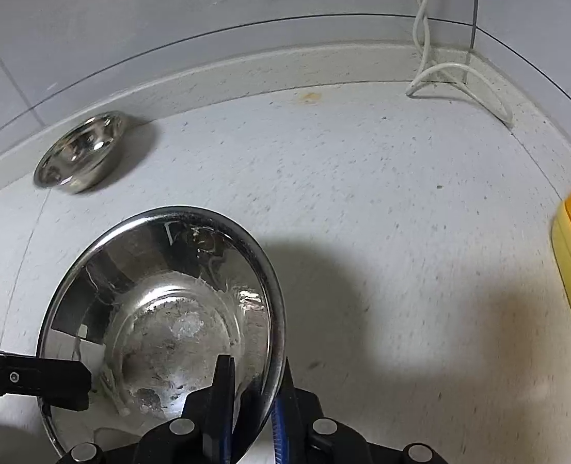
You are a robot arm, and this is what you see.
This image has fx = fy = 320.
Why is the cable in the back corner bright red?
It isn't red; it's white.
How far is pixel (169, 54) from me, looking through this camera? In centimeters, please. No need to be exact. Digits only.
34
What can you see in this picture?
Your black gripper is at a large shiny metal bowl on a pale speckled counter, with a smaller metal bowl, a white cable and part of a yellow object further off.
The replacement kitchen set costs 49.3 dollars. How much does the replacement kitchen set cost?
49.3 dollars
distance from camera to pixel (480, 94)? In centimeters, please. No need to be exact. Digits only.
34
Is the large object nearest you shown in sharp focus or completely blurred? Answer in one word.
Sharp
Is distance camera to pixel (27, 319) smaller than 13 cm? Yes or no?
No.
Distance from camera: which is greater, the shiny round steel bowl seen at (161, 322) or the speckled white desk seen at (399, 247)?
speckled white desk
